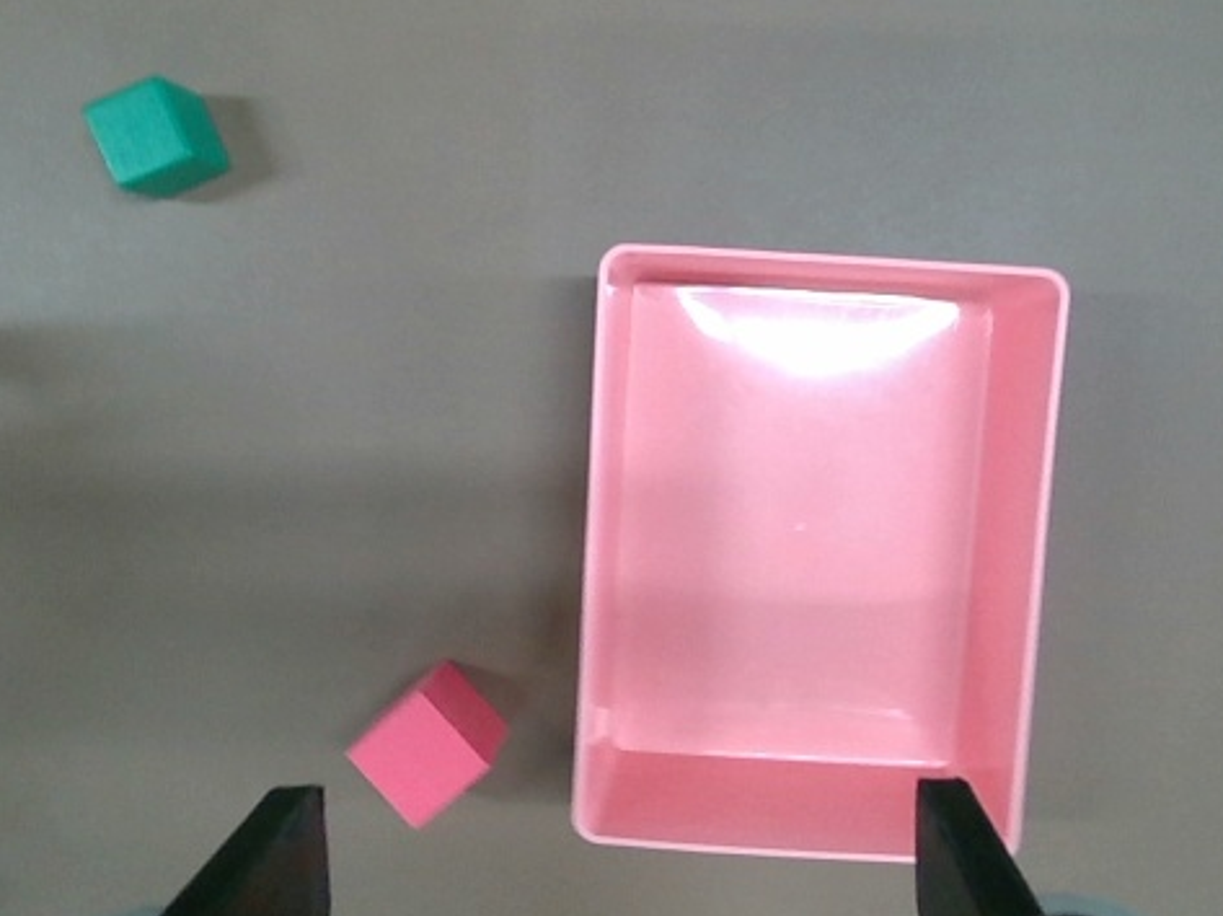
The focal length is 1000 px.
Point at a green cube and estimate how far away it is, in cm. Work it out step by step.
Location: (156, 133)
Edges: (104, 161), (210, 115)
Apparent size = sqrt((210 - 104)^2 + (161 - 115)^2) = 116 px
Real size ≈ 6.5 cm
Distance from the camera = focal length * real size / apparent size = 1000 * 6.5 / 116 = 56.0 cm
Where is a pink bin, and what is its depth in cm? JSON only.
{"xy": [823, 430], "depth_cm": 61.1}
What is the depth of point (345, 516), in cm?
62.5
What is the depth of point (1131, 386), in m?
0.61
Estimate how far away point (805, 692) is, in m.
0.63
